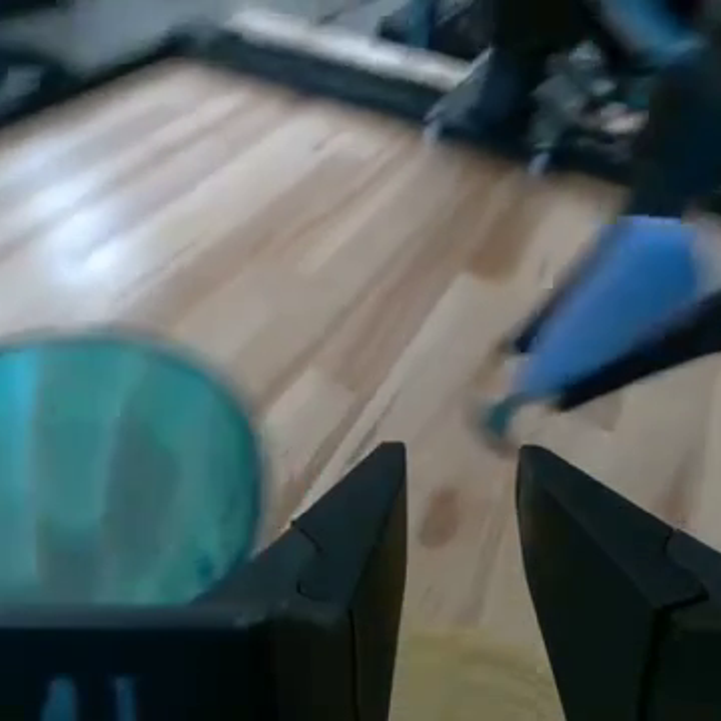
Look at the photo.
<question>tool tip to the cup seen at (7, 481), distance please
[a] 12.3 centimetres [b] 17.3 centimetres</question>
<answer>[a]</answer>
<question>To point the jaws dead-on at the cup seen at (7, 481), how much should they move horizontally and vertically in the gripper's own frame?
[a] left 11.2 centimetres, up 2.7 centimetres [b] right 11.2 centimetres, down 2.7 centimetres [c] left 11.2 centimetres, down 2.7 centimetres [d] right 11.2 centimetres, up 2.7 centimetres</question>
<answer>[c]</answer>
